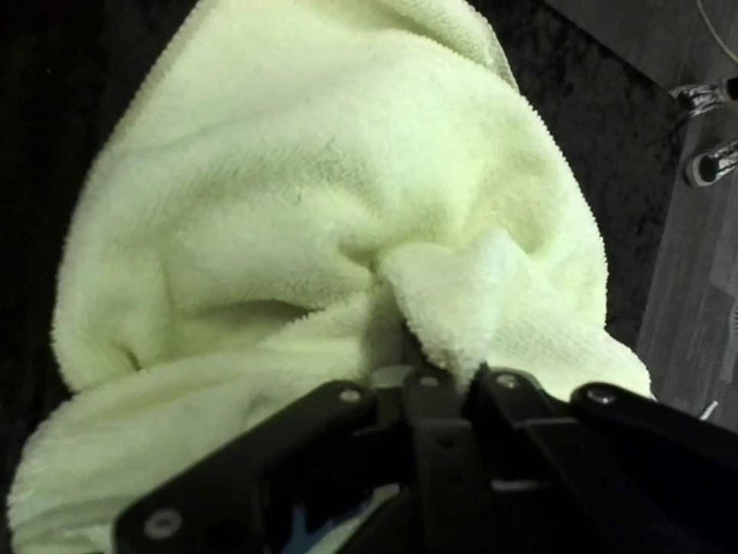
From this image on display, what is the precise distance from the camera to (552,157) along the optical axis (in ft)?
0.60

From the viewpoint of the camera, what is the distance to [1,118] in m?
0.14

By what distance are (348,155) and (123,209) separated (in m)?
0.06

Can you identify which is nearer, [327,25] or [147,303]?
[147,303]

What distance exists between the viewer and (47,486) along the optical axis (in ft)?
0.44

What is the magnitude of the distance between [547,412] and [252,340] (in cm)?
8.1

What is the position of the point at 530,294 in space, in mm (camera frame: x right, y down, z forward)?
(44, 5, 157)

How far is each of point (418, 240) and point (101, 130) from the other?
9.7 cm

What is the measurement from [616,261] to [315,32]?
17.9 cm

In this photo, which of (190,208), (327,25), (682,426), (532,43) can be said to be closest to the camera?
(682,426)

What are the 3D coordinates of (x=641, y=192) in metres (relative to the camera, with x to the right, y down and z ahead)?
(0.130, -0.040, 0.280)

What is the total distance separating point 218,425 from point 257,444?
0.04 m

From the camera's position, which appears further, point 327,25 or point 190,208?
point 327,25

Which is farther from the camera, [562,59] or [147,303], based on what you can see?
[562,59]

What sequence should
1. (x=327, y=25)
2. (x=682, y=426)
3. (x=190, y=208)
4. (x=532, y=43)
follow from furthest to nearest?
(x=532, y=43) > (x=327, y=25) > (x=190, y=208) > (x=682, y=426)

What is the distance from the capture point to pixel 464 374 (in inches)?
5.54

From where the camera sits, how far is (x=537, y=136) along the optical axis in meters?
0.18

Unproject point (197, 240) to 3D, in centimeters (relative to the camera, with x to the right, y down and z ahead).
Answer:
(-4.5, -1.0, 14.6)

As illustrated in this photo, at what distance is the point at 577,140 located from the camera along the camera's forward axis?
0.26m

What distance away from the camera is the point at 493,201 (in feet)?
0.60

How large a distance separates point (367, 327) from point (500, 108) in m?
0.08

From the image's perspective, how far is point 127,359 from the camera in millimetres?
151

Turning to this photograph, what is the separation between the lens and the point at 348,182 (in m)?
0.15
